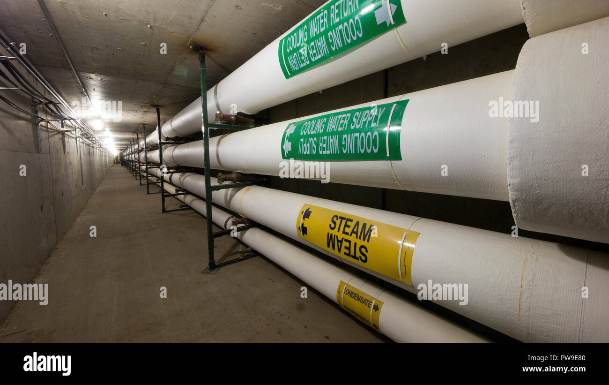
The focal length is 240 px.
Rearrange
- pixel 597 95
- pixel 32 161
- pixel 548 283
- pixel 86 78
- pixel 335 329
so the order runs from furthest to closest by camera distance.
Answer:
pixel 86 78 → pixel 32 161 → pixel 335 329 → pixel 548 283 → pixel 597 95

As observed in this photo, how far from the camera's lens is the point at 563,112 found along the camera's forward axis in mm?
562

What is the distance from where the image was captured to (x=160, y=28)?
199 centimetres

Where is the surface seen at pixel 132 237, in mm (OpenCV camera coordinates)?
(-2484, 642, 3453)

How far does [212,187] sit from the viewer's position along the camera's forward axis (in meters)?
2.43

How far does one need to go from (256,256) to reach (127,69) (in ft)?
8.82

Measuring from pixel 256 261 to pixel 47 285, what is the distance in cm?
186

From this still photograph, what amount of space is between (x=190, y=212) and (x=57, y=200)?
78.4 inches

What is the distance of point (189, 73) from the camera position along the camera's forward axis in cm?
306

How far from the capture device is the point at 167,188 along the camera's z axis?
269 inches

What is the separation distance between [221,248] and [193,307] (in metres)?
1.15

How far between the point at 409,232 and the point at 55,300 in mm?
2735

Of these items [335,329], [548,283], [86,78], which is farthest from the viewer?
[86,78]

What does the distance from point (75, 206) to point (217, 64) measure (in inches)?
159

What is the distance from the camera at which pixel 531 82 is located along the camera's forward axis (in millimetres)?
610

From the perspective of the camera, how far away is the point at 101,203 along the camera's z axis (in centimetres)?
592

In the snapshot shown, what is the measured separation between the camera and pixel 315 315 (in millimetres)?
1705

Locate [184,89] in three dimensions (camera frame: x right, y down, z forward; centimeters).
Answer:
(-187, -161, 375)

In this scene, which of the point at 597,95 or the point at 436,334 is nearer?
the point at 597,95

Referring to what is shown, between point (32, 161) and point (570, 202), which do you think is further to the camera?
point (32, 161)

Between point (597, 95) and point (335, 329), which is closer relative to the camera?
point (597, 95)

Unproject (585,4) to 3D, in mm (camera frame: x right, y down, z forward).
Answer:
(716, -478, 609)

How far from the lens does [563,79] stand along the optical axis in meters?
0.57
